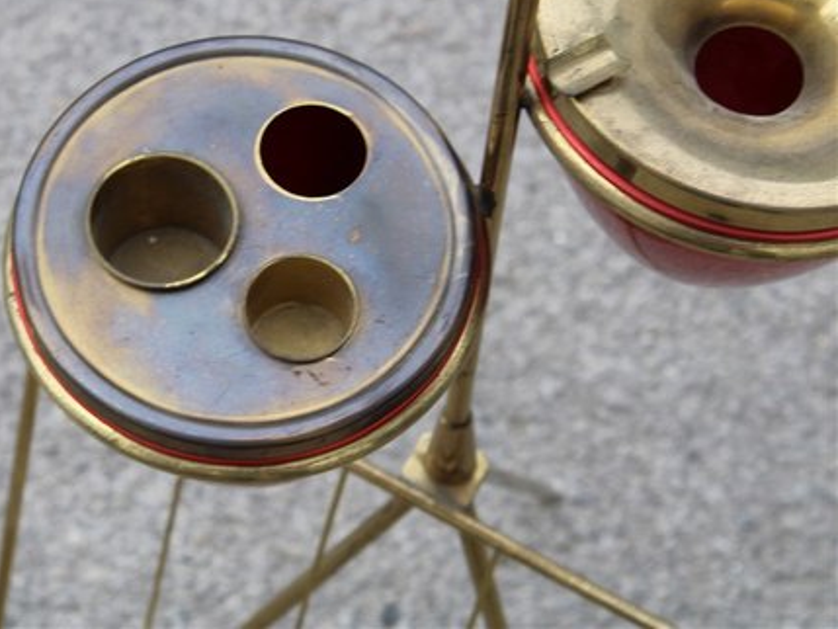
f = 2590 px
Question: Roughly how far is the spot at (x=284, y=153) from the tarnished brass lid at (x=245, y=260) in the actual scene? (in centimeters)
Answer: 4.6

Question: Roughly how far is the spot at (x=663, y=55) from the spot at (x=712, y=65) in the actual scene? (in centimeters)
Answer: 4.7

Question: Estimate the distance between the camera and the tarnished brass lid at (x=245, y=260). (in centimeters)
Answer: 73.0

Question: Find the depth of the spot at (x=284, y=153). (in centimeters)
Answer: 76.2

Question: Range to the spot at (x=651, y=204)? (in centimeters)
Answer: 72.8

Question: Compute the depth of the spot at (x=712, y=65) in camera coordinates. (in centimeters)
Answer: 79.3

